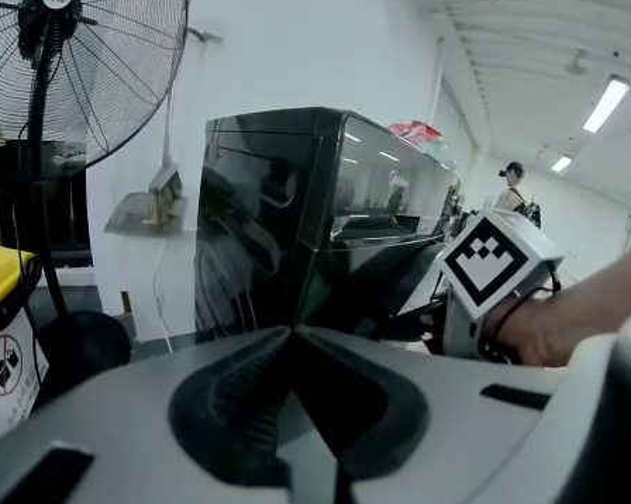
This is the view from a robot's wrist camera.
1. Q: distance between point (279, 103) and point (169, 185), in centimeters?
56.7
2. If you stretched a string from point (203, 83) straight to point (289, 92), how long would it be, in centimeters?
37.6
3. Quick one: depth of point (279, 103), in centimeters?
75.6
